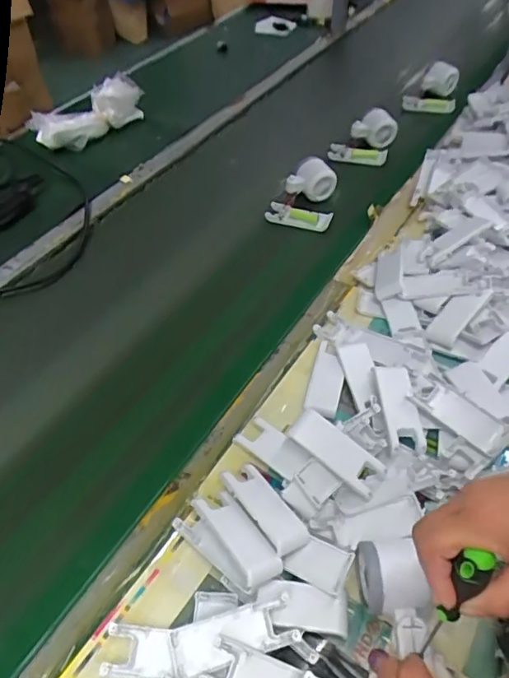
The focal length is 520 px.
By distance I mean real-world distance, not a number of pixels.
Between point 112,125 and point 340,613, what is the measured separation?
0.935 metres

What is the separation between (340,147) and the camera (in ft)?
3.049

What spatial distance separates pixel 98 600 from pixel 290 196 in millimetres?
632

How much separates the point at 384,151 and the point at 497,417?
579 millimetres

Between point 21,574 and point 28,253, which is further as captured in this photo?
point 28,253

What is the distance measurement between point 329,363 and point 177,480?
0.737 feet

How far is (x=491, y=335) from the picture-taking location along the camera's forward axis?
62.7cm

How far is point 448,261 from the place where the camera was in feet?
2.237

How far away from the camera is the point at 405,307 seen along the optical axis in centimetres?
67.0

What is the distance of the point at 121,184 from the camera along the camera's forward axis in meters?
0.907

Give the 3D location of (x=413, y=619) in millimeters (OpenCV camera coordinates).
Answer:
(129, 227, 420)

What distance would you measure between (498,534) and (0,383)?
0.681 m

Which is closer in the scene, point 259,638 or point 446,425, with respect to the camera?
point 259,638

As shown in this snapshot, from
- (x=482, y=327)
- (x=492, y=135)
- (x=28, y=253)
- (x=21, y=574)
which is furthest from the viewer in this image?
(x=492, y=135)

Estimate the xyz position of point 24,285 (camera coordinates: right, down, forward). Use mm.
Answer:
(-340, -78, 764)

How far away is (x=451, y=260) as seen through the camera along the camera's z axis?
0.679 m

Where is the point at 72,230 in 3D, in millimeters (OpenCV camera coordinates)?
(-293, -174, 831)

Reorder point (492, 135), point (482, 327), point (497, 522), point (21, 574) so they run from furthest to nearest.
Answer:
point (492, 135)
point (482, 327)
point (21, 574)
point (497, 522)

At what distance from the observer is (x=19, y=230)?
0.823 meters

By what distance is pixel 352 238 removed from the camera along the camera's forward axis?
2.723 feet

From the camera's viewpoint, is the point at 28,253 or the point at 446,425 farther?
the point at 28,253

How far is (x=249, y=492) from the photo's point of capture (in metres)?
0.507

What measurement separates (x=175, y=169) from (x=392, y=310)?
1.638 ft
